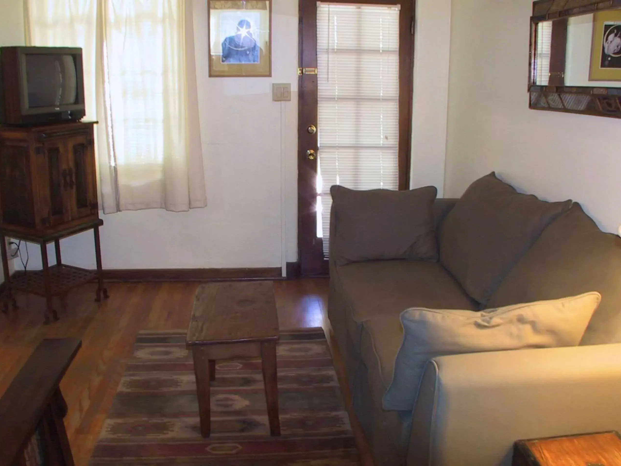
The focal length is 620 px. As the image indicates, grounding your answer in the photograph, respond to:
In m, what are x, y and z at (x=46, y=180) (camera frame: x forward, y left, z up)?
(3.58, 1.53, 0.30)

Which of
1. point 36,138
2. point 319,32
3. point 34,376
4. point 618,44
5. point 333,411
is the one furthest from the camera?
point 319,32

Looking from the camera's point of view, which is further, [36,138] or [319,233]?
[319,233]

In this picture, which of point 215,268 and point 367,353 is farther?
point 215,268

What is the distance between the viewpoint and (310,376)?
3113 millimetres

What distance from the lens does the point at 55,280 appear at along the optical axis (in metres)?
4.00

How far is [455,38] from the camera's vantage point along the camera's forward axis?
416cm

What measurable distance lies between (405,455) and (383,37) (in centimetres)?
298

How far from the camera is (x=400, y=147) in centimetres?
440

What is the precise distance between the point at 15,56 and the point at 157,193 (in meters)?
1.21

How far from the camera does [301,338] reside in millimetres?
3543

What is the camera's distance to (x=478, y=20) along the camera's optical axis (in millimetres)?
3755

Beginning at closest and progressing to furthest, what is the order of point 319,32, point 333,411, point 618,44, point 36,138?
point 618,44
point 333,411
point 36,138
point 319,32

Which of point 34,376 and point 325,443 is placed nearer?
point 34,376

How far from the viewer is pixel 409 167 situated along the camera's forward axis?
4.44m

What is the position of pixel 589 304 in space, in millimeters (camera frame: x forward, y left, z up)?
(1849, -830, -213)

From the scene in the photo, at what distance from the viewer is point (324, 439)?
102 inches

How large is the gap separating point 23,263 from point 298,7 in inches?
103

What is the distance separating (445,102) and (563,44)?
5.27ft

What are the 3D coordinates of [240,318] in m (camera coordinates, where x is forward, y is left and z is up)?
(2.60, 0.29, -0.36)

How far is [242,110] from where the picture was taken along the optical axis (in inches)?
167

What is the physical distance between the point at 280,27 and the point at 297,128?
26.5 inches

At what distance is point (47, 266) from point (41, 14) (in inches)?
62.5
